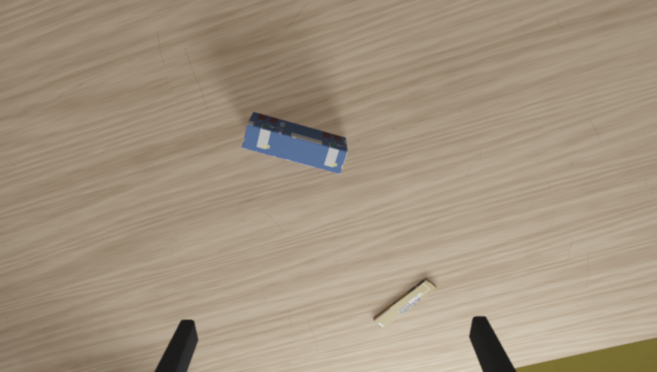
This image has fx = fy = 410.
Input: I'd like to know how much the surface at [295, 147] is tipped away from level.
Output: About 0 degrees
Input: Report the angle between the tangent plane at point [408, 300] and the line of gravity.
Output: About 89 degrees
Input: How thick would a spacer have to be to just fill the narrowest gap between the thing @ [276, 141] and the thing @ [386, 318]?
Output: About 16cm
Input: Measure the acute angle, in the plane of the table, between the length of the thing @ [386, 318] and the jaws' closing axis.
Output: About 46 degrees
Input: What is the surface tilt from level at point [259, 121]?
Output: About 90 degrees
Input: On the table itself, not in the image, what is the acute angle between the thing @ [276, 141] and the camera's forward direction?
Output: About 73 degrees
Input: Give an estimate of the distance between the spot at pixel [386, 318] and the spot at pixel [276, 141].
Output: About 24cm
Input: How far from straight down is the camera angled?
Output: About 27 degrees
